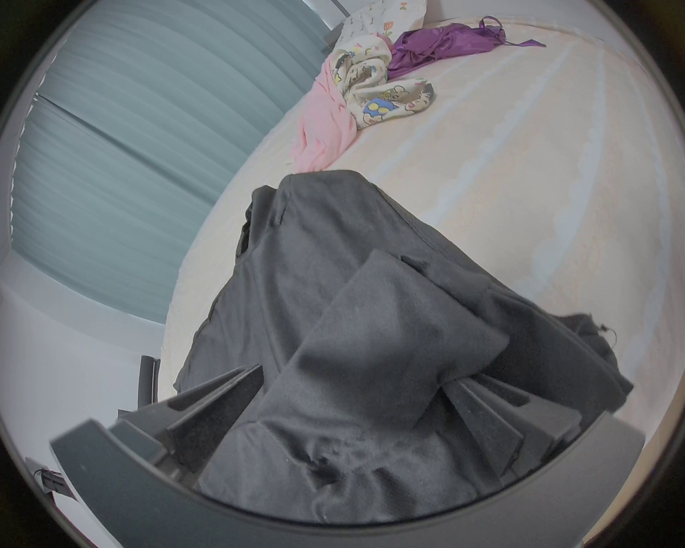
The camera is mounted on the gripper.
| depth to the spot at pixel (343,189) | 16.2 cm |
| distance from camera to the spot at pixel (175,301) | 76.3 cm |
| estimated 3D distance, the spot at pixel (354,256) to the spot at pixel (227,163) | 152.6 cm |
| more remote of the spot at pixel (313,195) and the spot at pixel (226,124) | The spot at pixel (226,124) |
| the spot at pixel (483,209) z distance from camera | 9.7 cm |
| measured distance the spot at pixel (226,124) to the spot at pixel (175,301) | 119.5 cm |
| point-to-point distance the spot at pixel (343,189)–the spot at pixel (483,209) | 11.6 cm |
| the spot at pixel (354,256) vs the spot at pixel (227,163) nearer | The spot at pixel (354,256) |
